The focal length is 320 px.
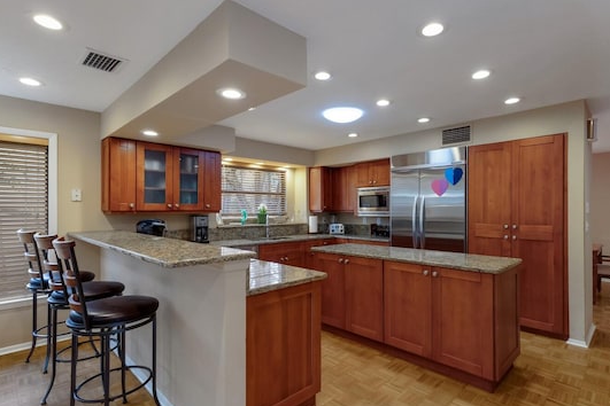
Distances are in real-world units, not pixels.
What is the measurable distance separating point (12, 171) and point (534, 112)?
5456 mm

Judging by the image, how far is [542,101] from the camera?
10.0ft

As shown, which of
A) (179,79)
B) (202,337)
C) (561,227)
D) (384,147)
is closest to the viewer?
(202,337)

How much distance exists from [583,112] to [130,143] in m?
4.69

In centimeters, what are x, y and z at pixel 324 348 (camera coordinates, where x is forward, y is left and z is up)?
(305, -20, -140)

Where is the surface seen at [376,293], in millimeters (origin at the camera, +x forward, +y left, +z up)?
(2877, -661, -830)

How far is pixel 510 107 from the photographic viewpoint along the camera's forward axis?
10.7 feet

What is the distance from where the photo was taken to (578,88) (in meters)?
2.71

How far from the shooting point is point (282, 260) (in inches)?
183

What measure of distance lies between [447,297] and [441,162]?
219cm

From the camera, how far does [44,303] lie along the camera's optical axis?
10.9 ft

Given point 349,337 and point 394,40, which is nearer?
point 394,40

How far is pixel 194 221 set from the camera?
430cm

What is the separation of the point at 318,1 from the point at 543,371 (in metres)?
3.21

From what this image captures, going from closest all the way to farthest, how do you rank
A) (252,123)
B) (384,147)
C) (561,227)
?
(561,227) → (252,123) → (384,147)

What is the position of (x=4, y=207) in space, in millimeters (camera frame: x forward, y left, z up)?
(3339, 2965, -43)

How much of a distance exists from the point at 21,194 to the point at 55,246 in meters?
2.20

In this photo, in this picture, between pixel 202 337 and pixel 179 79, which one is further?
pixel 179 79

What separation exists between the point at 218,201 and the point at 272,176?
5.40 feet

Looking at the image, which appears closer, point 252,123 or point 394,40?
point 394,40

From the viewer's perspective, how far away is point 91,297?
229cm

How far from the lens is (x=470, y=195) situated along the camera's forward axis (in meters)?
3.77

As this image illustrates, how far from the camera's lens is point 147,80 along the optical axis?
8.40 ft
